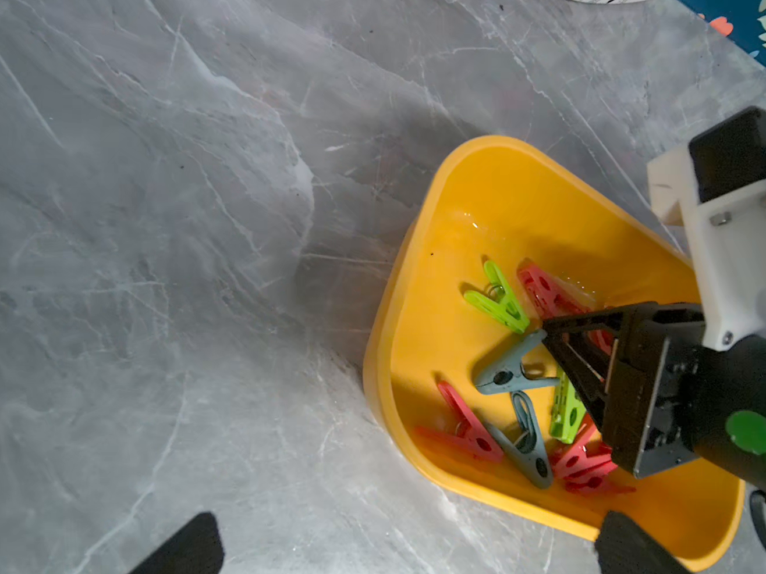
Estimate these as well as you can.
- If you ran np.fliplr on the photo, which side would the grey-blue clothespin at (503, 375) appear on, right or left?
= left
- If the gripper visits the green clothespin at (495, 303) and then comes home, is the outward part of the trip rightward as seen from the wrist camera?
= yes
